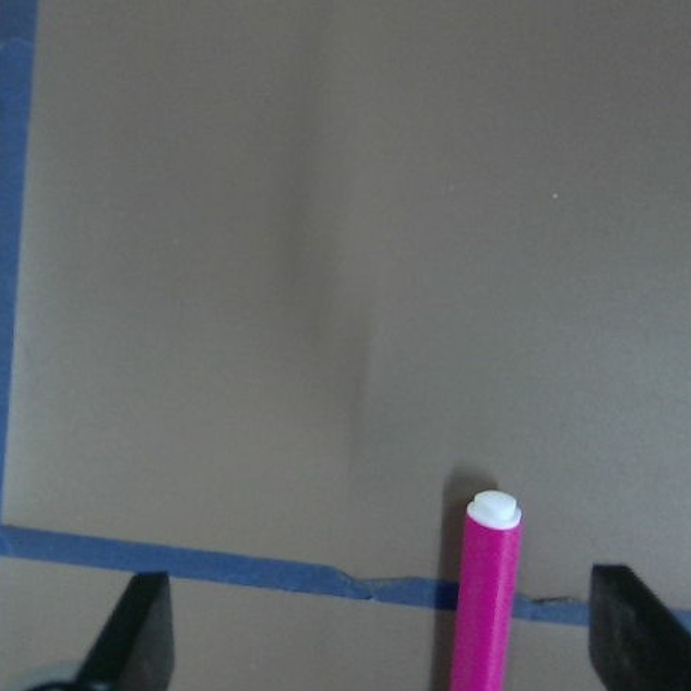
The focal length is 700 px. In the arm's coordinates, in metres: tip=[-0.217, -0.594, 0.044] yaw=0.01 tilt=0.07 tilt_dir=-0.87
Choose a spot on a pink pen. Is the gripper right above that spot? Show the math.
Pink pen: pixel (493, 522)
Where the gripper would land: (358, 505)
Gap right in the image ≈ 0.037 m
Gap up in the image ≈ -0.001 m
Image right, in the arm's axes = (cos(yaw), sin(yaw)) = (cos(0.01), sin(0.01)) = (1.000, 0.010)
Image up, in the arm's axes = (-sin(yaw), cos(yaw)) = (-0.010, 1.000)
Move = gap right × image right + gap up × image up = 0.037 × (1.000, 0.010) + (-0.001) × (-0.010, 1.000) = (0.037, -0.001) m
New position = tip + move = (-0.217, -0.594) + (0.037, -0.001) = (-0.180, -0.595) m
Distance to move = √(0.037² + (-0.001)²) = 0.037 m
Lined up (within 0.02 m)? 0.037 ≥ 0.02, so no
